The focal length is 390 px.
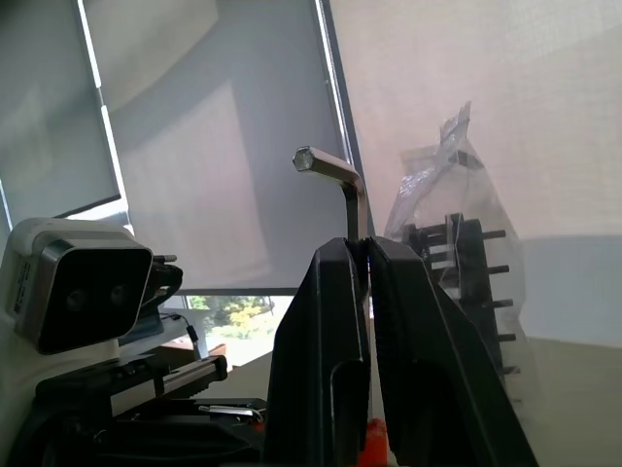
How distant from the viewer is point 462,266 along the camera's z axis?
0.418m

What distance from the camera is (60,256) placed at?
112 mm

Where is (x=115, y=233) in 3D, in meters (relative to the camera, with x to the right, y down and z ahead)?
(-0.068, 0.000, 0.137)

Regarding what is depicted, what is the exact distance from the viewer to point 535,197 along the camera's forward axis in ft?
2.223

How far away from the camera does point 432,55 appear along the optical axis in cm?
73.6

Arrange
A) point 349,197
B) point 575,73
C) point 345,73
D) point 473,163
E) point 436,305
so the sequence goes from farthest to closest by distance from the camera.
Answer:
point 345,73
point 575,73
point 473,163
point 349,197
point 436,305

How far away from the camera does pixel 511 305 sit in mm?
409

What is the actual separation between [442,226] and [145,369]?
0.359 m

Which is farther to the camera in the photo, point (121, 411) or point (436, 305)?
point (121, 411)

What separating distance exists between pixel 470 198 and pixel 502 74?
39.4 centimetres

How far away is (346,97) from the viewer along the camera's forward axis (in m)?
0.866

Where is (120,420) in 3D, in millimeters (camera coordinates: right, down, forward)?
(-61, 62, 125)

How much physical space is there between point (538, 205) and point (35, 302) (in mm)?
753

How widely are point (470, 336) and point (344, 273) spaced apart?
0.025 meters

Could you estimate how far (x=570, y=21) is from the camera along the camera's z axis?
59.1 centimetres

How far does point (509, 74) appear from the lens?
660mm

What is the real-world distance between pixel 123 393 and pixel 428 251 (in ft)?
1.212

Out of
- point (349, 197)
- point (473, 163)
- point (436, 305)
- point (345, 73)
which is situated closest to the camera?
point (436, 305)

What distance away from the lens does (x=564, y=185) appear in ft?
2.125

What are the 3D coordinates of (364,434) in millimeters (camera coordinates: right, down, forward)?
(10, 35, 67)

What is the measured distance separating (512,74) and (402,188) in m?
0.364

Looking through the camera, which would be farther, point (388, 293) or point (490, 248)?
point (490, 248)

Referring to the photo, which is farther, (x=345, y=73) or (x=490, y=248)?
(x=345, y=73)
